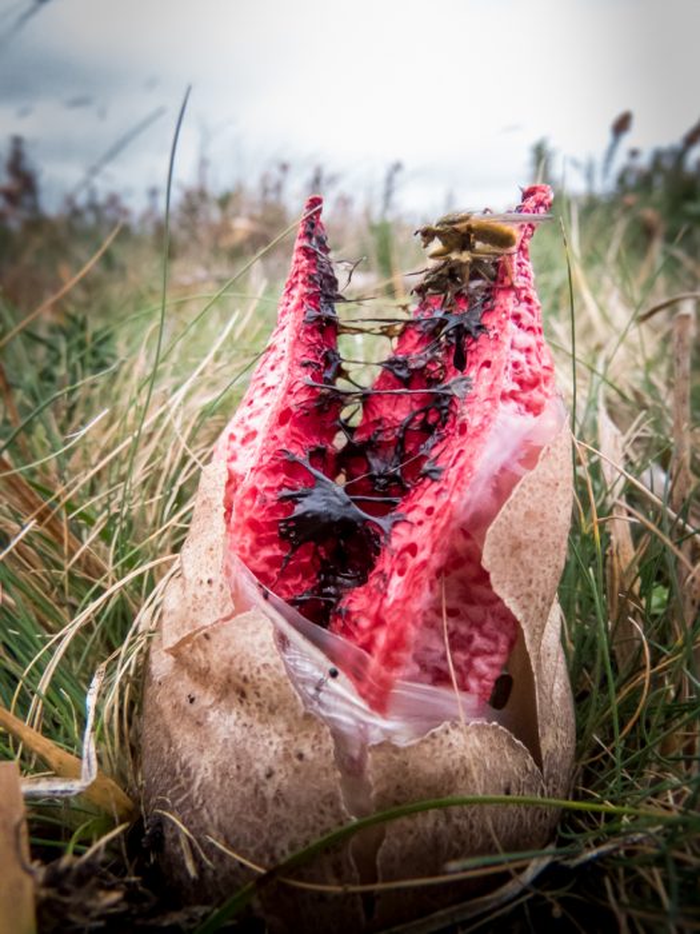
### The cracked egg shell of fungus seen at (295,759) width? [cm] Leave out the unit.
5.0

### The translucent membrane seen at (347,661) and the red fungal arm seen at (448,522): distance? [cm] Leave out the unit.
2.0

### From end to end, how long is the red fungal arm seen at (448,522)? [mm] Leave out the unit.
62

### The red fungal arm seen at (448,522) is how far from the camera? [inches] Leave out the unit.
5.1

